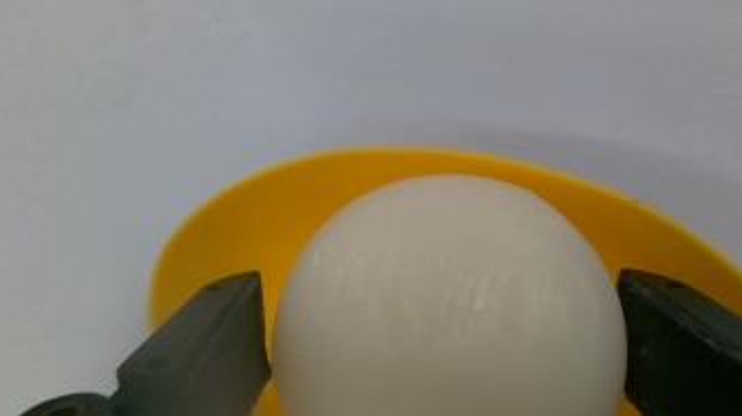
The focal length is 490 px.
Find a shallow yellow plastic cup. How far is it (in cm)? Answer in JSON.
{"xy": [288, 208], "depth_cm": 11.6}
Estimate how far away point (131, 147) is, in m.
0.189
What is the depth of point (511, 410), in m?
0.068
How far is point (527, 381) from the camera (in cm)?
6.8
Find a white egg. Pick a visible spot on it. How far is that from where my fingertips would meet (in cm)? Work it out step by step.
Where the fingertips would meet: pixel (433, 298), depth ≈ 11.2 cm
White egg: pixel (450, 327), depth ≈ 6.8 cm
Forward = object depth - fingertip depth = 6.8 - 11.2 = -4.4 cm
Right of the fingertips ≈ -0.1 cm
Down from the fingertips ≈ 0.2 cm
Total distance = √(forward² + right² + down²) = √((-4.4)² + (-0.1)² + 0.2²) = 4.4 cm
